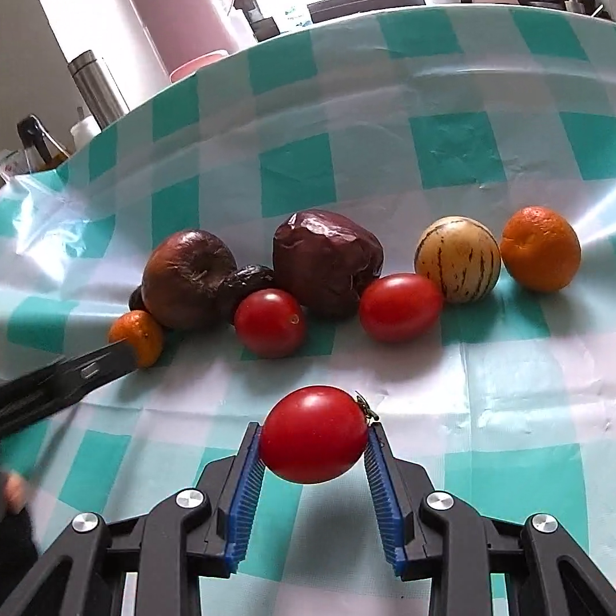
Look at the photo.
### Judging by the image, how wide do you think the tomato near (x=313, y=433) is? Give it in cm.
3.3

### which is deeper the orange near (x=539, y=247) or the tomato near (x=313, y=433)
orange

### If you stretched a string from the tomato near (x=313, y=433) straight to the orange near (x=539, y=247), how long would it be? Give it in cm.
13.5

